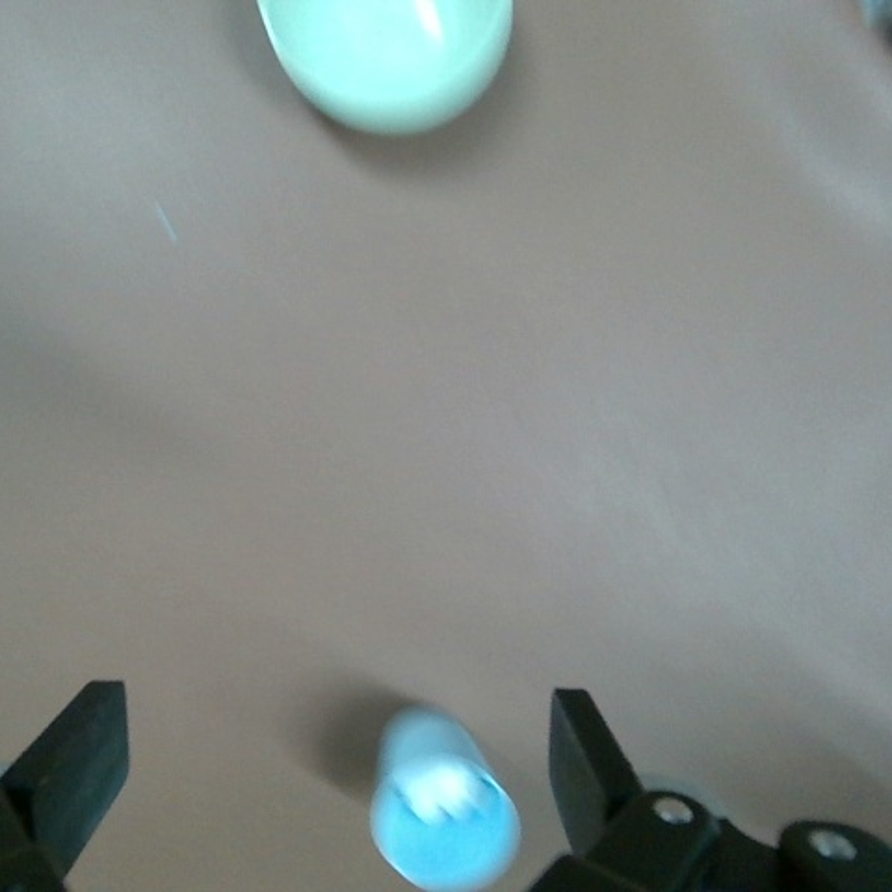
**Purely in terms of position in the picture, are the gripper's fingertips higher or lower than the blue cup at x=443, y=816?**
Higher.

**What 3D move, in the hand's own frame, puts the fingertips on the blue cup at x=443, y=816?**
0.045 meters to the right, 0.181 meters down, 0.256 meters forward.

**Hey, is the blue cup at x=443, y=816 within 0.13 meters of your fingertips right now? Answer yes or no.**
No.

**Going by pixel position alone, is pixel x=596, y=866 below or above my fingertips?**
Below.

